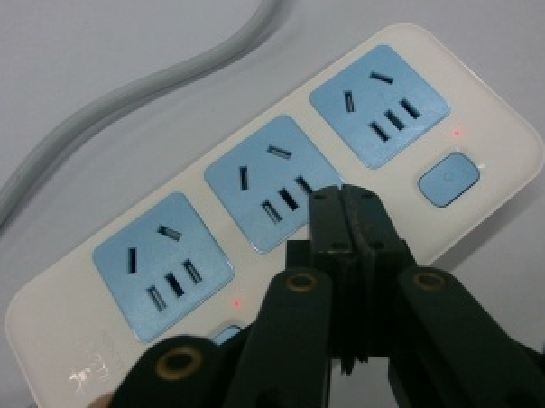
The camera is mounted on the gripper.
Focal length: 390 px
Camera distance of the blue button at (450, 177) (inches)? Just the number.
5

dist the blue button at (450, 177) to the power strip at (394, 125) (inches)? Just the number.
1

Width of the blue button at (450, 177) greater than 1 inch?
nope

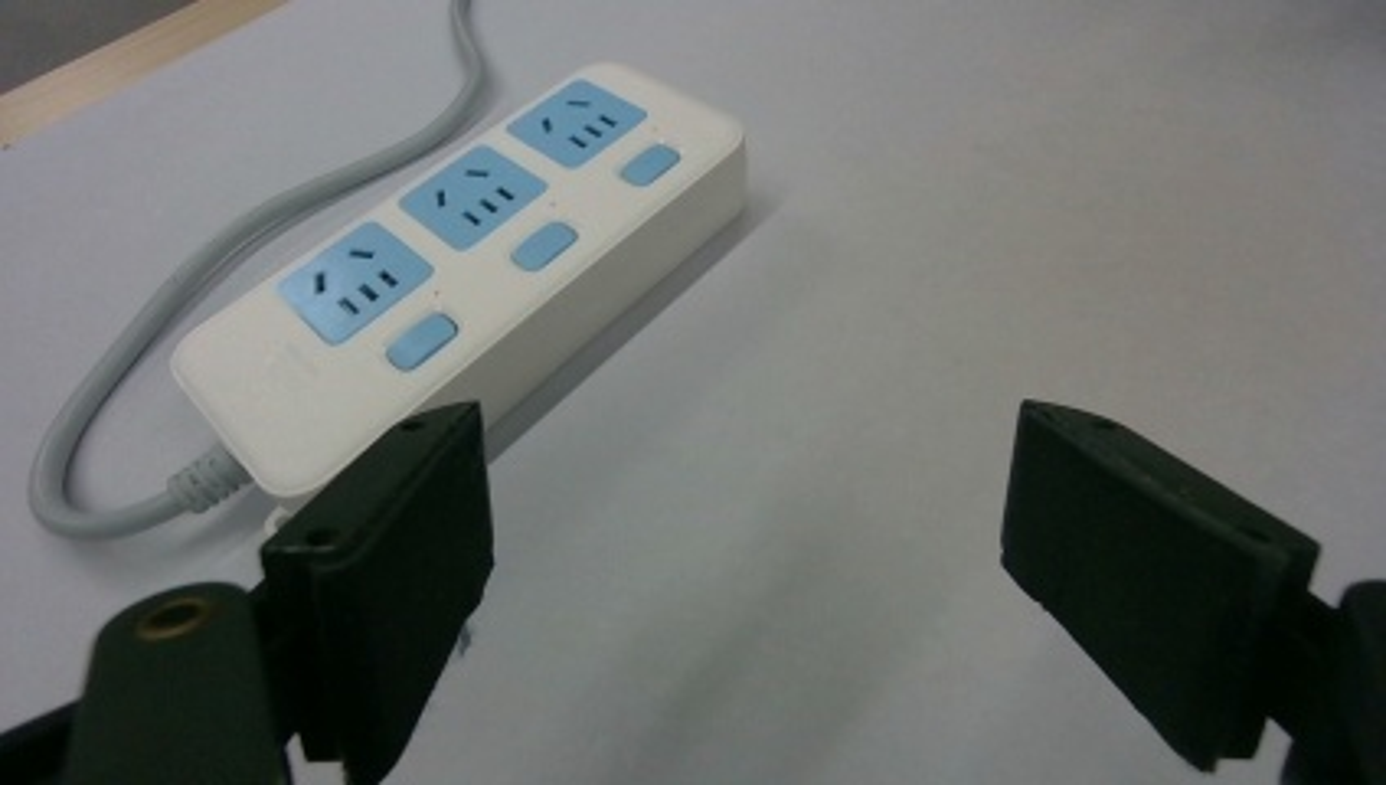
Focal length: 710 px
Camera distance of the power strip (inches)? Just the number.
7

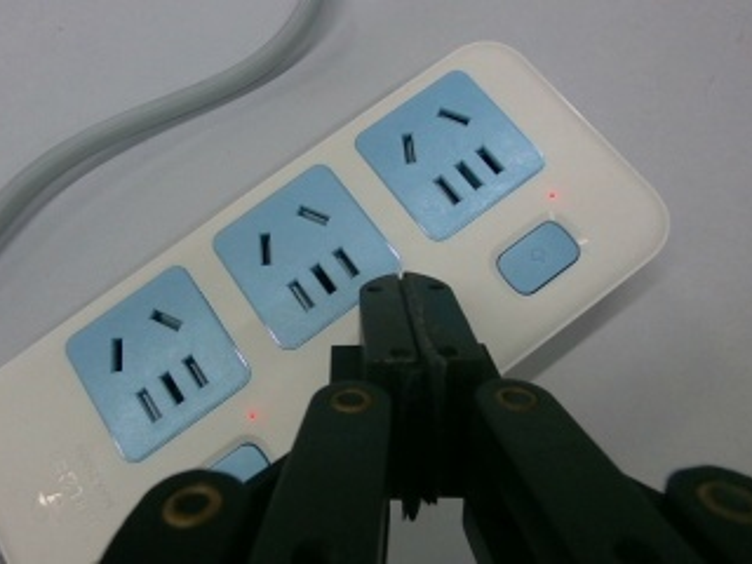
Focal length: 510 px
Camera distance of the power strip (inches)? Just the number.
5

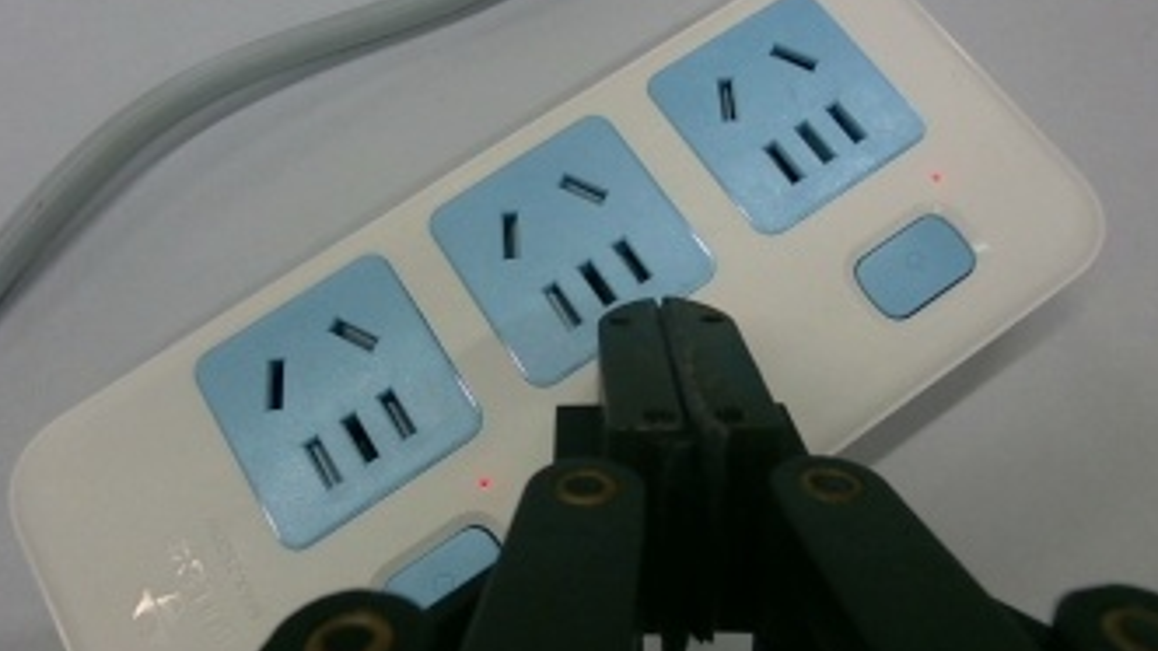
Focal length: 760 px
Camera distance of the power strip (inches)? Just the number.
5

